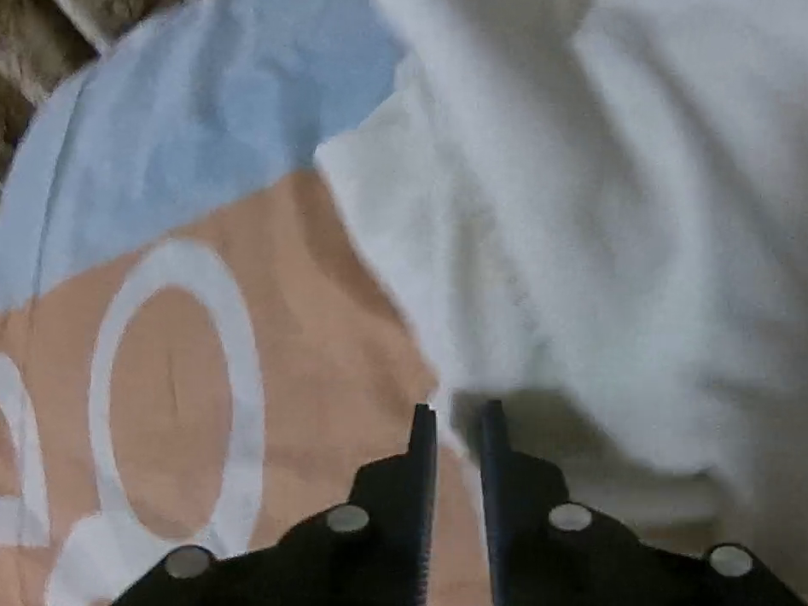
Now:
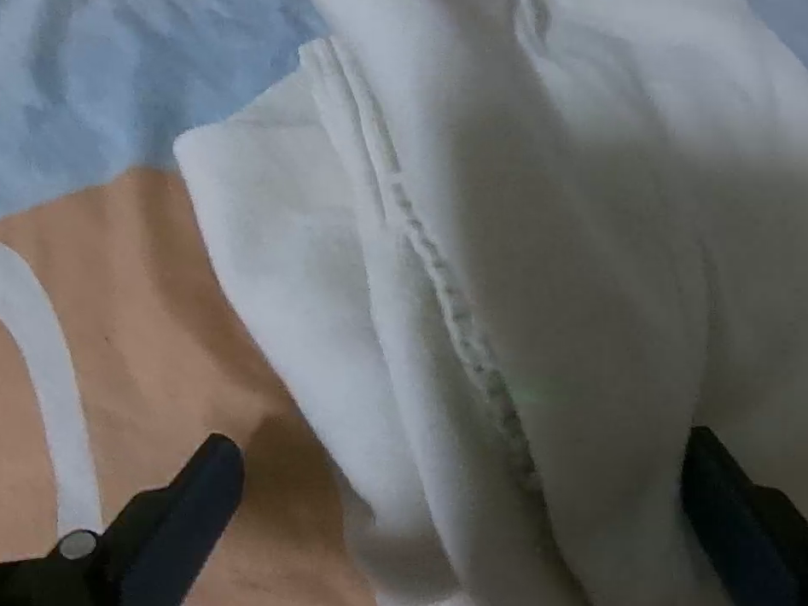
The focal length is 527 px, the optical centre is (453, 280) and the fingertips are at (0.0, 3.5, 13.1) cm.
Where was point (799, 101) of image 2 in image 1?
out of view
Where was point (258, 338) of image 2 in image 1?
[388, 278]
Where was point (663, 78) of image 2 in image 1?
[688, 40]
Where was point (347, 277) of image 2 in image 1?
[439, 234]
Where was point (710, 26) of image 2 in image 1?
out of view
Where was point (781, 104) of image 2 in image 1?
[807, 42]
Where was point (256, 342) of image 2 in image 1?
[388, 284]
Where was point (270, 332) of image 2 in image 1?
[395, 270]
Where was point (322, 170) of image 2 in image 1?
[427, 151]
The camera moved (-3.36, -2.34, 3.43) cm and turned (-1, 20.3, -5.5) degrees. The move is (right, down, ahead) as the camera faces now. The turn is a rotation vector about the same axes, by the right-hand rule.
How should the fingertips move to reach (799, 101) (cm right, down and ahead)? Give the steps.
In image 1: out of view, so can't triangulate
Depth by eye: about 14.6 cm
Right of the camera: about 12.0 cm
Down from the camera: about -6.2 cm
Offset = (right, down, depth) - fingertips = (12.0, -6.2, 14.6) - (0.0, 3.5, 13.1) = (12.0, -9.7, 1.5) cm
Is that point where the fingertips would close? no
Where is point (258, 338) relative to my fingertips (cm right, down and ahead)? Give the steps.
In image 1: (388, 278)
Lens distortion: small
With the camera's turn undone = (388, 278) rotated by (1, -20.3, 5.5) degrees = (182, 251)
Disparity in y = 251 - 338 = -87 px
Pixels from centre = 251 - 280 = -29 px
Depth = (focal length * move down - pixels from centre * move ahead) / disparity = (527 * (-2.34) - (-29) * 3.43) / (-87) = (-1233.18 - (-99.47)) / (-87) = -1133.71 / (-87) = 13.0 cm
Right of the camera: about -5.1 cm
Down from the camera: about 1.5 cm
Offset = (right, down, depth) - fingertips = (-5.1, 1.5, 13.0) - (0.0, 3.5, 13.1) = (-5.1, -2.0, -0.1) cm
Is that point where the fingertips would close? no
